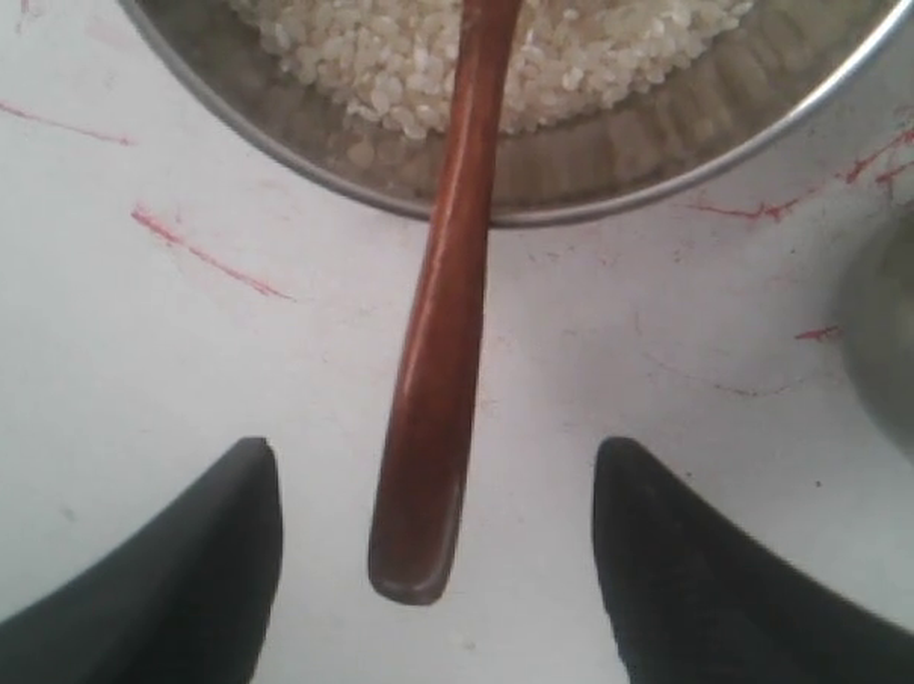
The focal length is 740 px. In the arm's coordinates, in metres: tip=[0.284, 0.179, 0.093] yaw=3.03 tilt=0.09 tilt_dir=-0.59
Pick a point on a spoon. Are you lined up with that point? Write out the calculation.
Spoon: at (434, 378)
Spot straight below the gripper: (441, 507)
Error right in the image: about -0.003 m
Error up in the image: about 0.023 m
Image right, in the arm's axes = (cos(yaw), sin(yaw)) = (cos(3.03), sin(3.03)) = (-0.994, 0.111)
Image up, in the arm's axes = (-sin(yaw), cos(yaw)) = (-0.111, -0.994)
Move = error right * image right + error up * image up = -0.003 * (-0.994, 0.111) + 0.023 * (-0.111, -0.994) = (0.000, -0.023) m
Target = tip + move = (0.284, 0.179) + (0.000, -0.023) = (0.284, 0.156) m
Length of the move = sqrt(0.000^2 + (-0.023)^2) = 0.023 m
Lined up (within 0.02 m)? 0.023 >= 0.02, so no
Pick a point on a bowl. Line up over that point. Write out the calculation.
Bowl: at (552, 197)
Spot straight below the gripper: (441, 507)
Error right in the image: about 0.016 m
Error up in the image: about 0.051 m
Image right, in the arm's axes = (cos(yaw), sin(yaw)) = (cos(3.03), sin(3.03)) = (-0.994, 0.111)
Image up, in the arm's axes = (-sin(yaw), cos(yaw)) = (-0.111, -0.994)
Move = error right * image right + error up * image up = 0.016 * (-0.994, 0.111) + 0.051 * (-0.111, -0.994) = (-0.022, -0.049) m
Target = tip + move = (0.284, 0.179) + (-0.022, -0.049) = (0.262, 0.130) m
Length of the move = sqrt((-0.022)^2 + (-0.049)^2) = 0.054 m
Lined up already (within 0.02 m)? 0.054 >= 0.02, so no
